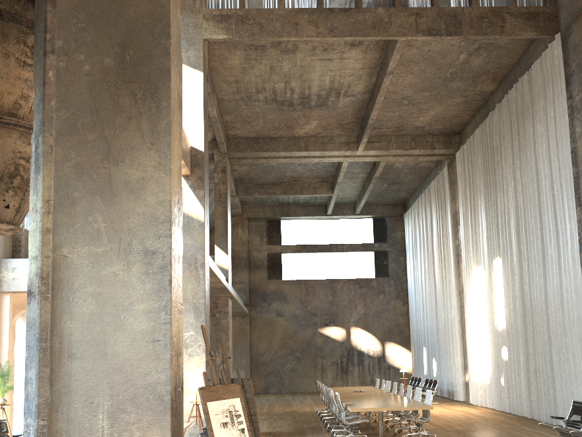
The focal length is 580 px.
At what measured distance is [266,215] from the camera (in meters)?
29.4

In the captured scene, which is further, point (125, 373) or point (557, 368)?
point (557, 368)

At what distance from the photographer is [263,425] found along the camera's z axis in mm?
14797

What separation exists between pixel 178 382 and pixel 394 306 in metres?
24.4

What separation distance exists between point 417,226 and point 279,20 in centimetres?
1463

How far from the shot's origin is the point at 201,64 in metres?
13.3

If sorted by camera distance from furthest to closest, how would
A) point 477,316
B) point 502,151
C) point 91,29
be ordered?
point 477,316
point 502,151
point 91,29

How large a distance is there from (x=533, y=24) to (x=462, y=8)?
1.64 m

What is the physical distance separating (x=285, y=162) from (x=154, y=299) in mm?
18336

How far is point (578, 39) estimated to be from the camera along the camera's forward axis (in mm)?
12715

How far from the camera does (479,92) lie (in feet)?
57.8

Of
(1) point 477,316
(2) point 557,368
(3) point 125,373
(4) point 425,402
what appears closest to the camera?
(3) point 125,373

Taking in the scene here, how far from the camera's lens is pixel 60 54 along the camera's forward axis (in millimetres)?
5761

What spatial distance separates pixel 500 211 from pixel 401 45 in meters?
5.58

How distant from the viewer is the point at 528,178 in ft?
48.0

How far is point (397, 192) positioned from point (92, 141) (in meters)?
23.1

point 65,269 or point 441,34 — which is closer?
point 65,269

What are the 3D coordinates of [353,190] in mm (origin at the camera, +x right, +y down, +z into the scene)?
(2909, -1286, 27190)

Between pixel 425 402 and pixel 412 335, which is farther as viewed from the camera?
pixel 412 335

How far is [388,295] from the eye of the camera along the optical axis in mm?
28880

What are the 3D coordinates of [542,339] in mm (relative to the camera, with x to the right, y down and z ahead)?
(5981, 2858, 13465)

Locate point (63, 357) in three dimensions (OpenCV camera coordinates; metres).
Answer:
(-2.03, 1.23, 5.09)

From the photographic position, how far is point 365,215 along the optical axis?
29.6 meters
